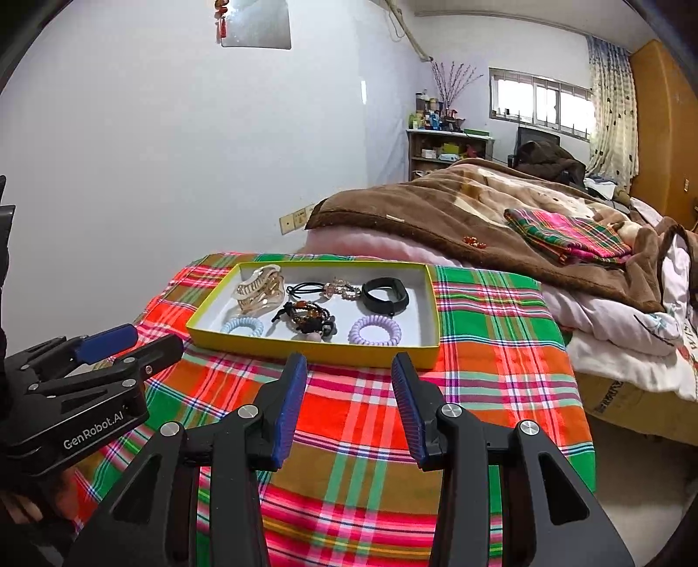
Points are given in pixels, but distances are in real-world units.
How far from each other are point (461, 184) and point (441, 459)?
0.878 meters

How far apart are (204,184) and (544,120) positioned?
2.701 meters

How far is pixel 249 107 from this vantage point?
2.883 feet

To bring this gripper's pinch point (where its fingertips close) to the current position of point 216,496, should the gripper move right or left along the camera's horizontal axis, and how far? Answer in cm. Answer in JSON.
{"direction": "left", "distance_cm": 3.1}

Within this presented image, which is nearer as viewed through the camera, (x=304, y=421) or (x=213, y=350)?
(x=304, y=421)

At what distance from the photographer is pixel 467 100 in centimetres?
183.3

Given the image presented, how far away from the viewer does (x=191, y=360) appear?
267mm

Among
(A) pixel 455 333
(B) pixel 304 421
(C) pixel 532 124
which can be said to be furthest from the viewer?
(C) pixel 532 124

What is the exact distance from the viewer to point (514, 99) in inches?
63.34

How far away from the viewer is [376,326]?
29.9 centimetres

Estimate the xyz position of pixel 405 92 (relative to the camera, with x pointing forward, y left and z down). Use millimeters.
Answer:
(1789, -508, -1716)

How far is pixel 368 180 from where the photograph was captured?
69.00 inches

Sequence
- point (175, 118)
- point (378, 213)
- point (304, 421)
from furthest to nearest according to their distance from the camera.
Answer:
point (175, 118)
point (378, 213)
point (304, 421)

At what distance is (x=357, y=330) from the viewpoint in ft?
0.940

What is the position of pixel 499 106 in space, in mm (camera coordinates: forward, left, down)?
(1731, -1410, -1718)

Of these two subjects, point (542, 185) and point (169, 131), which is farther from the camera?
point (542, 185)

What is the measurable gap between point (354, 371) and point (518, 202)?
88.2 centimetres

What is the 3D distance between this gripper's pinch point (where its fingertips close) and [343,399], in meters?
0.113

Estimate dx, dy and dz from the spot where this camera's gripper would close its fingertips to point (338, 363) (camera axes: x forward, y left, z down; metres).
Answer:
(0.125, 0.009, 0.032)

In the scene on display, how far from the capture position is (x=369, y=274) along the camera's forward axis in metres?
0.364

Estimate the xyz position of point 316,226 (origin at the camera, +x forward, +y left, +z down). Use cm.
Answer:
(60.9, 6.9, -15.4)

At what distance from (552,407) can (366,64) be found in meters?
1.997

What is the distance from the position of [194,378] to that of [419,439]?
0.260 metres

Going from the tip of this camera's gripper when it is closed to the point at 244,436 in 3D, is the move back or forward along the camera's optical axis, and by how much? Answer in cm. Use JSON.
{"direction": "back", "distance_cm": 6.5}

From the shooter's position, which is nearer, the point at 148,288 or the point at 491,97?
the point at 148,288

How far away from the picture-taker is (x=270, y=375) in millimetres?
251

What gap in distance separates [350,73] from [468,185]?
46.00 inches
